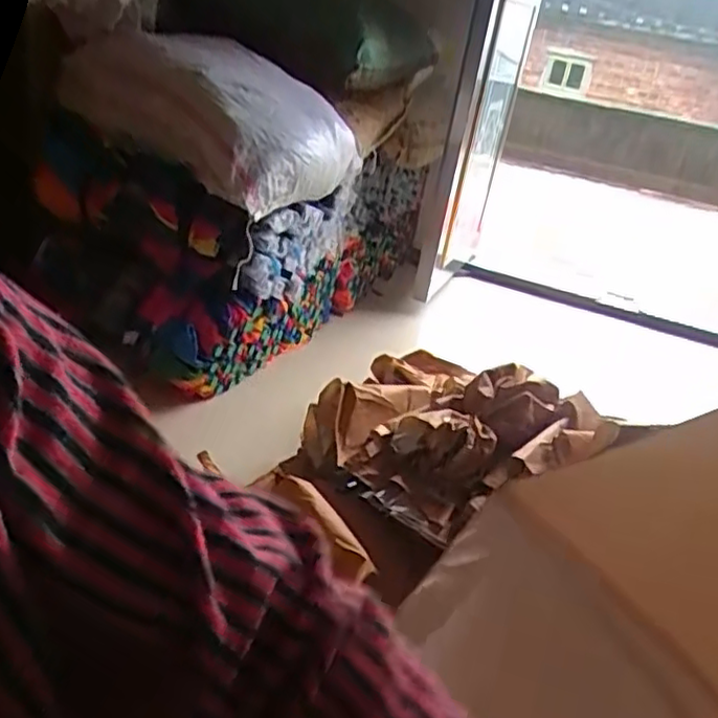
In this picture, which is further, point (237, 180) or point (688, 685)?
point (237, 180)

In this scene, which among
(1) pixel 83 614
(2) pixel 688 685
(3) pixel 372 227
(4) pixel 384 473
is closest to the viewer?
(1) pixel 83 614

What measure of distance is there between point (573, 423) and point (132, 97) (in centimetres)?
106.1

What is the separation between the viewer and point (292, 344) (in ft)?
5.717

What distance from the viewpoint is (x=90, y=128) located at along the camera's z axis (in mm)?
1470

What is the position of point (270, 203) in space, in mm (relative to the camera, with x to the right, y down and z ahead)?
(-161, -283, 1265)

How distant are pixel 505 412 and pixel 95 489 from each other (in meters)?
0.963

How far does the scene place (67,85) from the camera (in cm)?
147.7

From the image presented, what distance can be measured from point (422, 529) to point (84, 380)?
32.69 inches

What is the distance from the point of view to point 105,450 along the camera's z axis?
258mm

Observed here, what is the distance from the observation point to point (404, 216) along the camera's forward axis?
7.206 feet

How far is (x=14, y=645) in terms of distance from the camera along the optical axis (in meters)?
0.246

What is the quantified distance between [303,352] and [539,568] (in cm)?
138.2

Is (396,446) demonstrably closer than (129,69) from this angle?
Yes

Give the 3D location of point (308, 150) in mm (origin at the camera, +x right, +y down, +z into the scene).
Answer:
(-97, -400, 1330)

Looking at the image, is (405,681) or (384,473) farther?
(384,473)

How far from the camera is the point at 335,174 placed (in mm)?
1389

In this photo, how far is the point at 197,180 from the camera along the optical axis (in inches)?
52.90

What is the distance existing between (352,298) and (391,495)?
1.005 metres

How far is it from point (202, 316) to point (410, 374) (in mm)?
447

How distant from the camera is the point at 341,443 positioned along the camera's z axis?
1117mm

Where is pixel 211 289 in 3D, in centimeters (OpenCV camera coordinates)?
(-29.9, -14.2, 141.3)

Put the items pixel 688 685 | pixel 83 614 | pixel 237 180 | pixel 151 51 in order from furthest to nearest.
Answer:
pixel 151 51, pixel 237 180, pixel 688 685, pixel 83 614
